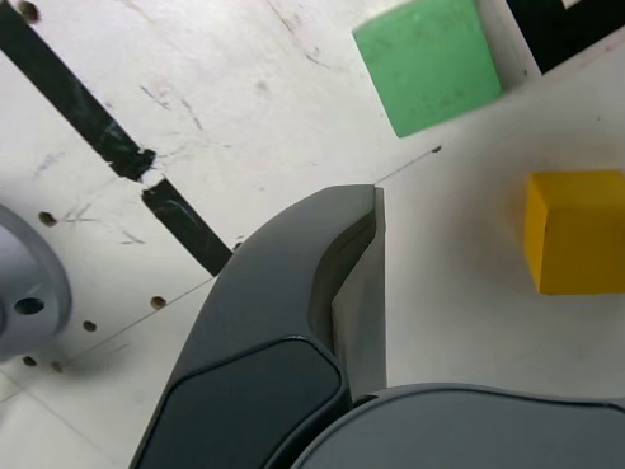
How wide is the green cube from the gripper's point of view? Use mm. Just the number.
40
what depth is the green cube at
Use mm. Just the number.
168
